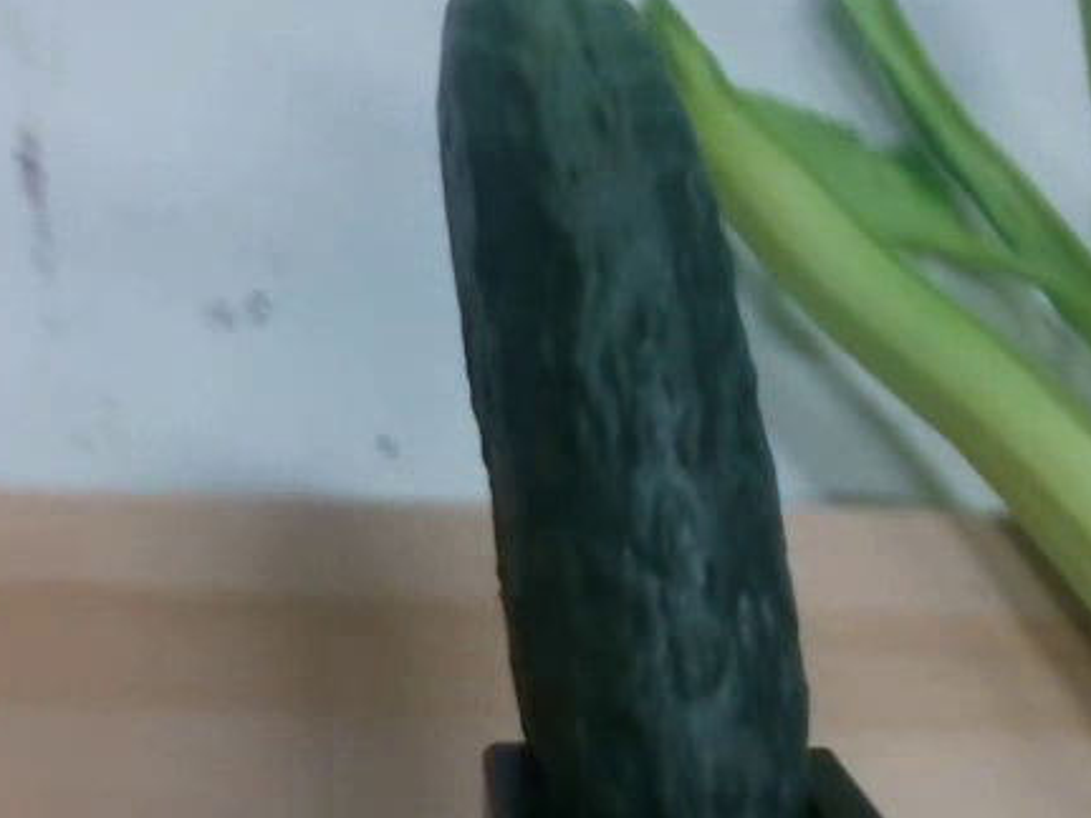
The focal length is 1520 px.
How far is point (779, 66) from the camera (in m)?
0.342
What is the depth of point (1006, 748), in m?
0.279
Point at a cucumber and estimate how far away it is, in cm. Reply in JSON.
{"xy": [647, 594], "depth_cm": 14.5}
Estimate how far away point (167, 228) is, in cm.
33.2
